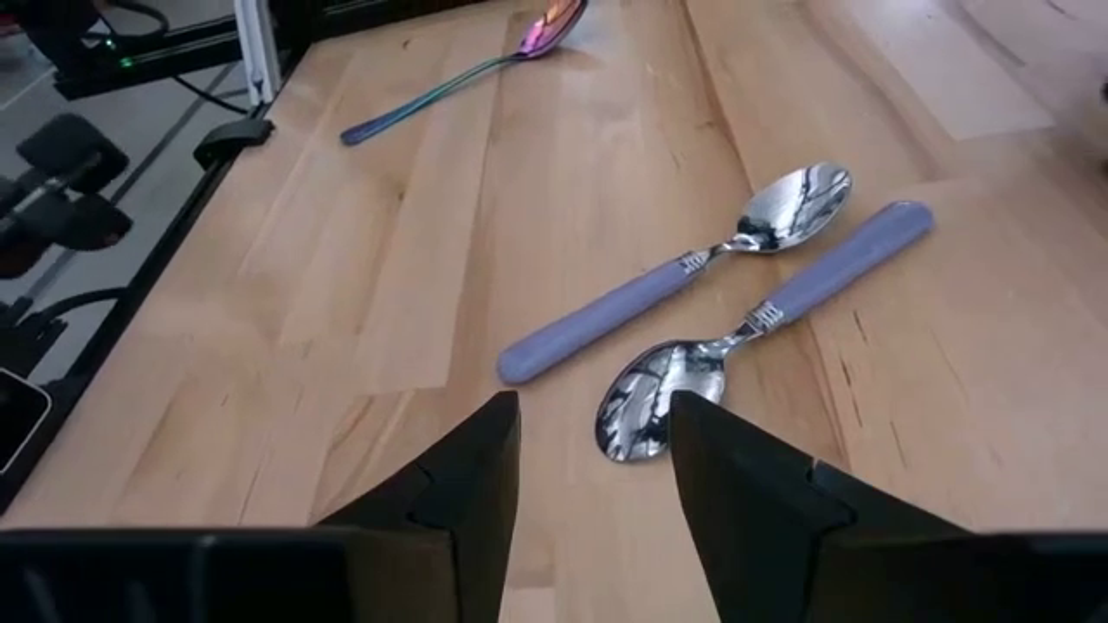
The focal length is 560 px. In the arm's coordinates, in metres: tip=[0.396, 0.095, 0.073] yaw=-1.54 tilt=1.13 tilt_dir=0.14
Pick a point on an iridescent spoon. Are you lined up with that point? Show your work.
Iridescent spoon: pixel (547, 32)
Spot straight below the gripper: (645, 564)
Offset right in the picture ≈ -0.027 m
Offset up in the picture ≈ 0.358 m
Picture right, in the arm's axes = (cos(yaw), sin(yaw)) = (cos(-1.54), sin(-1.54)) = (0.031, -1.000)
Picture up, in the arm's axes = (-sin(yaw), cos(yaw)) = (1.000, 0.031)
Move = offset right × picture right + offset up × picture up = -0.027 × (0.031, -1.000) + 0.358 × (1.000, 0.031) = (0.357, 0.038) m
New position = tip + move = (0.396, 0.095) + (0.357, 0.038) = (0.753, 0.133) m
Distance to move = √(0.357² + 0.038²) = 0.359 m
Lined up (within 0.02 m)? 0.359 ≥ 0.02, so no
